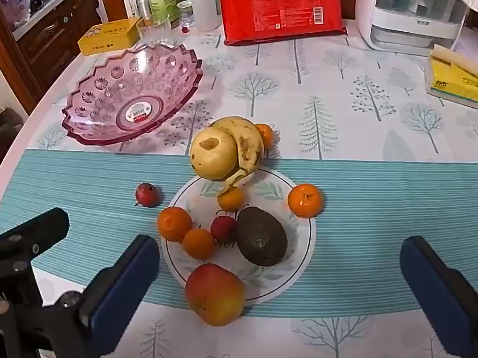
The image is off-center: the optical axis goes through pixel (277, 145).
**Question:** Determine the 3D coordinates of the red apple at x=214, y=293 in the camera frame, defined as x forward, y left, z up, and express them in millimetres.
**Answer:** (254, 64, -138)

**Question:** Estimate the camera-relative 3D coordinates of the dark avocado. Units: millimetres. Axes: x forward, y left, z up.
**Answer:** (310, 23, -89)

